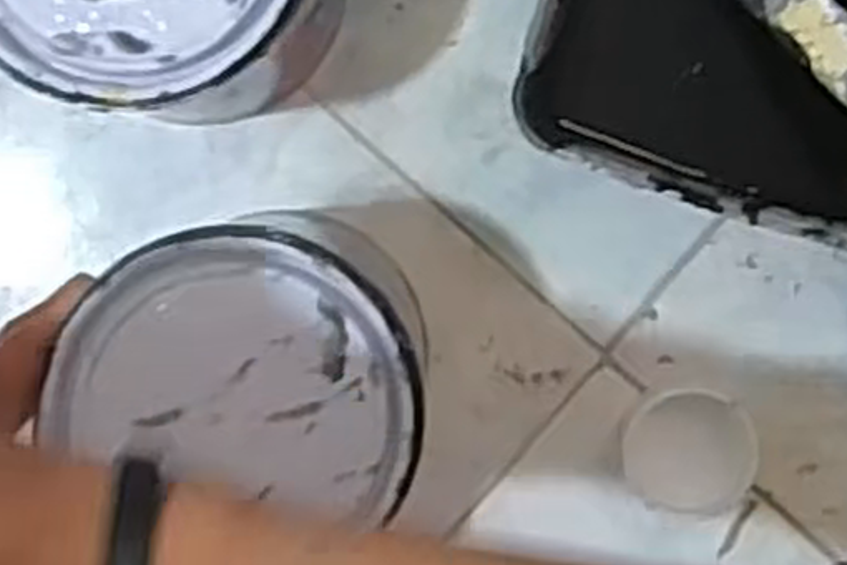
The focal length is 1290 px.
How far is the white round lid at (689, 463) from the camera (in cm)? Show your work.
Opposite edges: (619, 455), (759, 455)
Physical span: about 5.4 cm
Span in the image = 759 - 619 = 140 px
Depth = focal length * physical span / span in the image = 1290 * 5.4 / 140 = 49.8 cm
